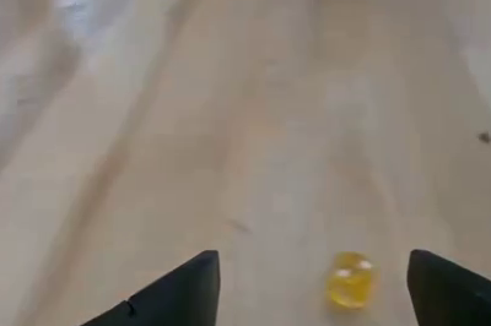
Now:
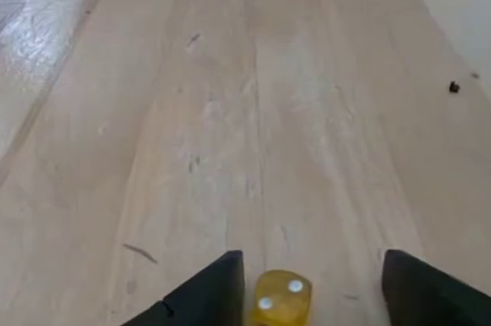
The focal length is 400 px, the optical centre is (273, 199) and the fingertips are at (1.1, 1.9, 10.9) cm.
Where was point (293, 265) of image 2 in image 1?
[356, 252]
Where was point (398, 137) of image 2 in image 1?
[436, 170]
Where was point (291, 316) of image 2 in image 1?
[358, 286]
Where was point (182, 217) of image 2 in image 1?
[271, 205]
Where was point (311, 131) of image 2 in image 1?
[367, 154]
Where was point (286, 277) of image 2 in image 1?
[357, 258]
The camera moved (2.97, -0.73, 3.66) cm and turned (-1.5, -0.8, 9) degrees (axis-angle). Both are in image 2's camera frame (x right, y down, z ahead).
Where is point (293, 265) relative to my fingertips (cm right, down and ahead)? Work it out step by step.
In image 1: (356, 252)
Lens distortion: small
Corrected for the turn = (356, 252) rotated by (1.5, 0.8, -9) degrees = (368, 228)
Parallax in x = 368 − 293 = 75 px
Pixels from centre = 368 − 273 = 95 px
Depth = (focal length × move right − pixels from centre × move ahead) / parallax = (400 × 2.97 − 95 × 3.66) / 75 = (1188 − 347.7) / 75 = 840.3 / 75 = 11.2 cm
Right of the camera = (x − centre x) × depth / focal length = (293 − 273) × 11.2 / 400 = 0.6 cm
Down from the camera = (y − centre y) × depth / focal length = (265 − 199) × 11.2 / 400 = 1.8 cm
Offset = (right, down, depth) − fingertips = (0.6, 1.8, 11.2) − (1.1, 1.9, 10.9) = (-0.5, -0.1, 0.3) cm
Between the fingers? yes
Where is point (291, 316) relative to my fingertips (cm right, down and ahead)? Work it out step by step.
In image 1: (358, 286)
Lens distortion: small
Corrected for the turn = (358, 286) rotated by (1.5, 0.8, -9) degrees = (375, 261)
Parallax in x = 375 − 291 = 84 px
Pixels from centre = 375 − 273 = 102 px
Depth = (focal length × move right − pixels from centre × move ahead) / parallax = (400 × 2.97 − 102 × 3.66) / 84 = (1188 − 373.32) / 84 = 814.68 / 84 = 9.7 cm
Right of the camera = (x − centre x) × depth / focal length = (291 − 273) × 9.7 / 400 = 0.4 cm
Down from the camera = (y − centre y) × depth / focal length = (316 − 199) × 9.7 / 400 = 2.8 cm
Offset = (right, down, depth) − fingertips = (0.4, 2.8, 9.7) − (1.1, 1.9, 10.9) = (-0.7, 0.9, -1.2) cm
Between the fingers? yes
